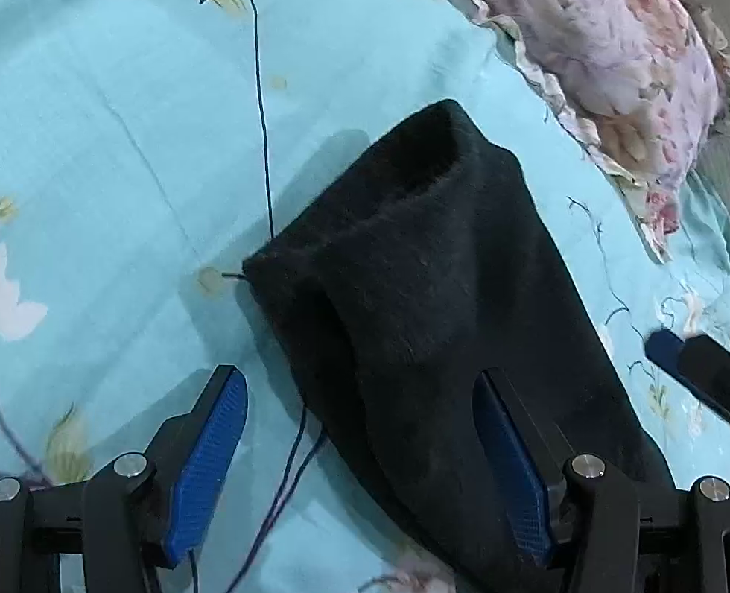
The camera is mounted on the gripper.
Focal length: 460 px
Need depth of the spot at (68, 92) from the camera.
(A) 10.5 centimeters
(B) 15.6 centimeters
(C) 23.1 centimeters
A
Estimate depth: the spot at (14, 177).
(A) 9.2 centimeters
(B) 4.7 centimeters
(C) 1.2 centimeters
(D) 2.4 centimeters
A
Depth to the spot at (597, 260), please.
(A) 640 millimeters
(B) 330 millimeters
B
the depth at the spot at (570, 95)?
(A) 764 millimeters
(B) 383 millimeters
B
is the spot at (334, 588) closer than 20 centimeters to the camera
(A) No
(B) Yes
B
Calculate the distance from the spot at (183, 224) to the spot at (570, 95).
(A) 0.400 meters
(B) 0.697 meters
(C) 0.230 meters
A
